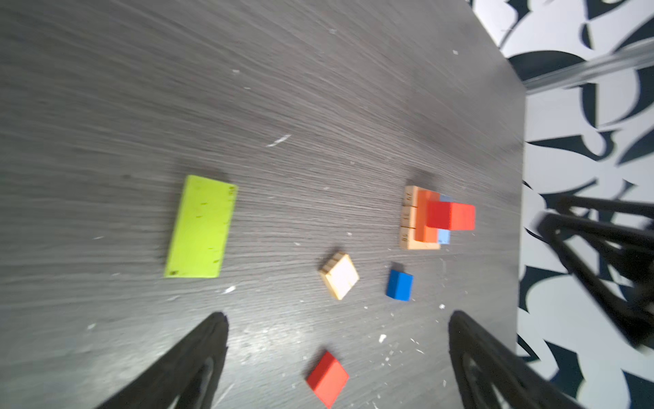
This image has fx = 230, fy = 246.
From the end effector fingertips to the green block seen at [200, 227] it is 107 millimeters.
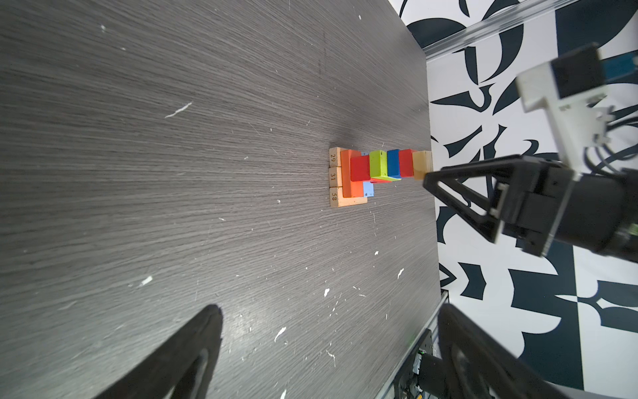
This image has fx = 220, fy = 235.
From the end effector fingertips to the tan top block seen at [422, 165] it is 201 millimeters.
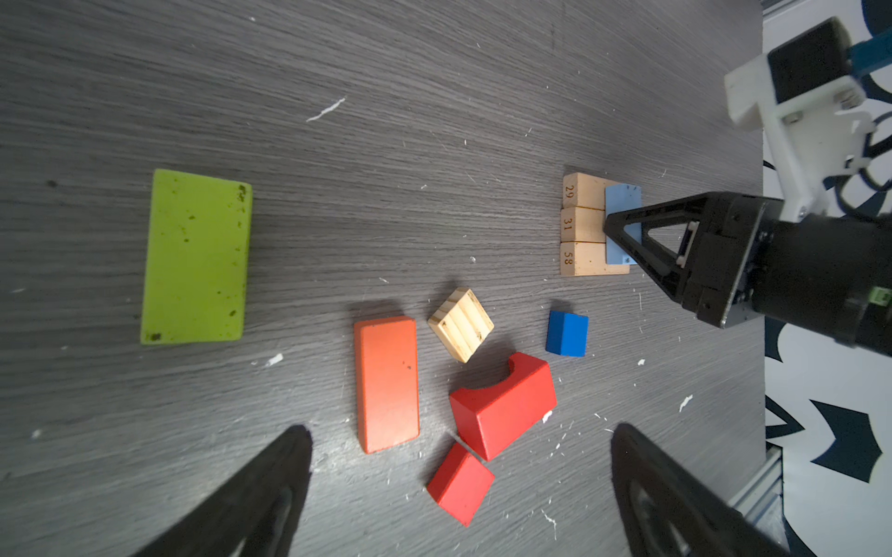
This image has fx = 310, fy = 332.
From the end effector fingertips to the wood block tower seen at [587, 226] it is 197 millimeters.
